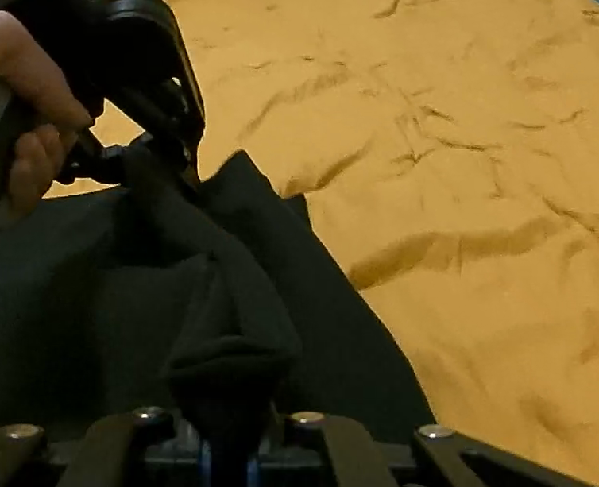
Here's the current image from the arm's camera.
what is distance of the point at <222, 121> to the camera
~556 mm
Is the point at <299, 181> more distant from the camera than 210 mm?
Yes
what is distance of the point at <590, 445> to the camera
~198 mm
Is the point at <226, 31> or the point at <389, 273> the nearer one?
The point at <389, 273>
